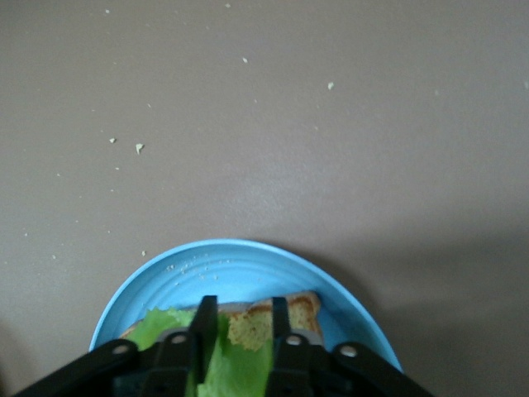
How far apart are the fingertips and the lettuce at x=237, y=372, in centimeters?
2.7
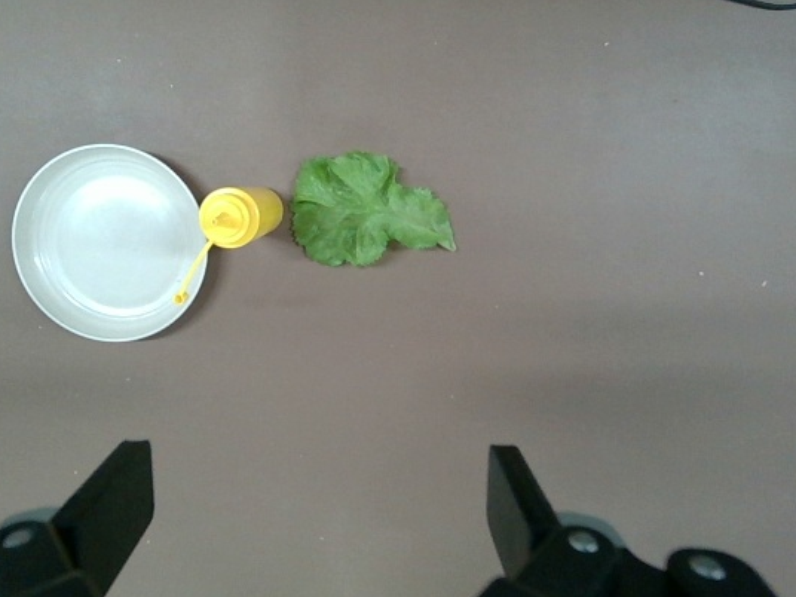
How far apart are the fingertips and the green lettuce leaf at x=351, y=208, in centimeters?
40.8
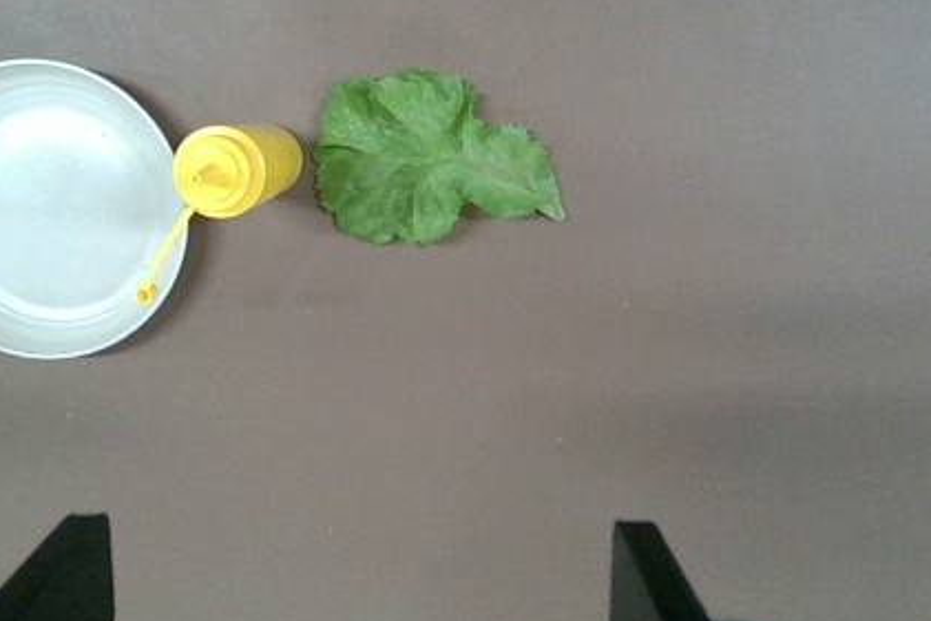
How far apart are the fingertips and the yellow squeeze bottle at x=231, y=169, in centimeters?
28.6
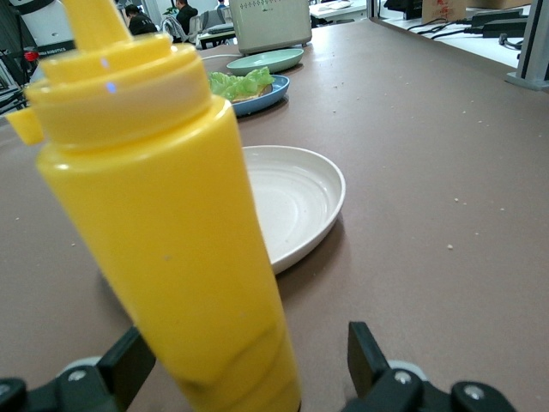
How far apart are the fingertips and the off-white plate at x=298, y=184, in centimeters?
16.0
